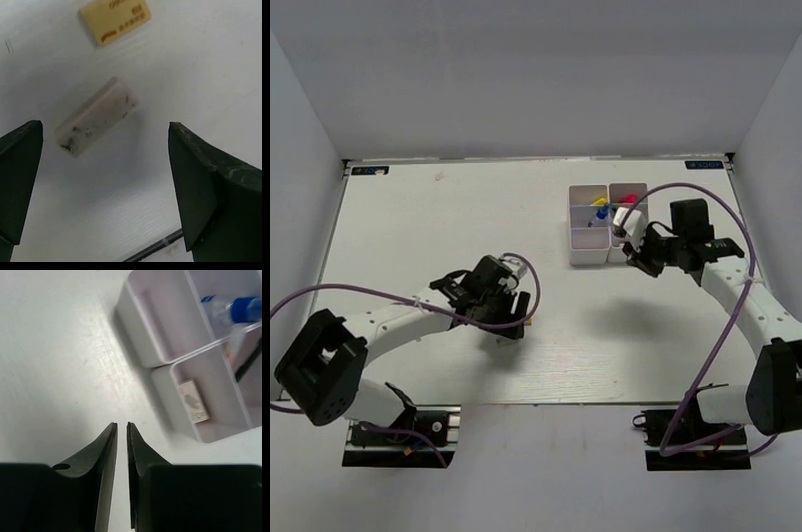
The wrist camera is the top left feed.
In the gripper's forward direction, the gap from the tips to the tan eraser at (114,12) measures 0.044 meters.
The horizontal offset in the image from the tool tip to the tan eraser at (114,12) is 0.005 meters right.
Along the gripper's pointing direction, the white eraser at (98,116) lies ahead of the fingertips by 0.017 meters.
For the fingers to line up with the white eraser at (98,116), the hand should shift 0.004 meters left.
